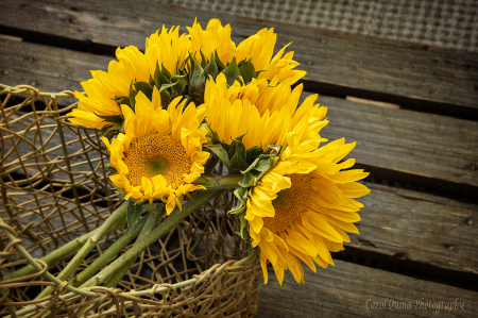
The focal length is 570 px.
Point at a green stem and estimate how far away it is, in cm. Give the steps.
Position in the image: (154, 236)
Edge pixels: (81, 286), (223, 188)
Apparent size = √((223 − 81)² + (286 − 188)²) = 173 px
Physical size ≈ 15.2 cm
Depth = focal length × physical size ÷ apparent size = 570 × 15.2 ÷ 173 = 50.1 cm
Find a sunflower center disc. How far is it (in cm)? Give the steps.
Position in the image: (157, 160)
Edge pixels: (124, 157), (190, 164)
Apparent size = √((190 − 124)² + (164 − 157)²) = 66 px
Physical size ≈ 5.5 cm
Depth = focal length × physical size ÷ apparent size = 570 × 5.5 ÷ 66 = 47.5 cm
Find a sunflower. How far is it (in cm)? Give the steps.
Position in the image: (305, 206)
Edge pixels: (266, 282), (339, 139)
Apparent size = √((339 − 266)² + (282 − 139)²) = 161 px
Physical size ≈ 13.5 cm
Depth = focal length × physical size ÷ apparent size = 570 × 13.5 ÷ 161 = 47.8 cm
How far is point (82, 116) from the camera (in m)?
0.482
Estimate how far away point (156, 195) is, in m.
0.441
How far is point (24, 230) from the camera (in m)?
0.619
